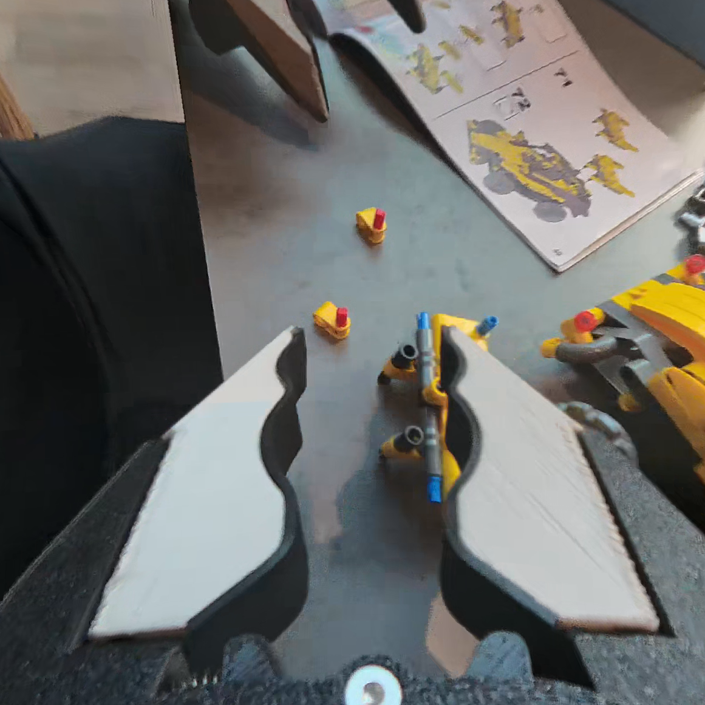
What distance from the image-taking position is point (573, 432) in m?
0.093

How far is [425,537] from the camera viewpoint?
169mm

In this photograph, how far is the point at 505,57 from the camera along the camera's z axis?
0.899 feet

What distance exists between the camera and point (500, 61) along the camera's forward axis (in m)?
0.273

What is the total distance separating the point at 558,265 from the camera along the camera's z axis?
0.227 metres

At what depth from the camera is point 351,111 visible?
0.259 m

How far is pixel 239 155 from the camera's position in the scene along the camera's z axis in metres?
0.238

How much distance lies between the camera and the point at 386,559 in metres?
0.165
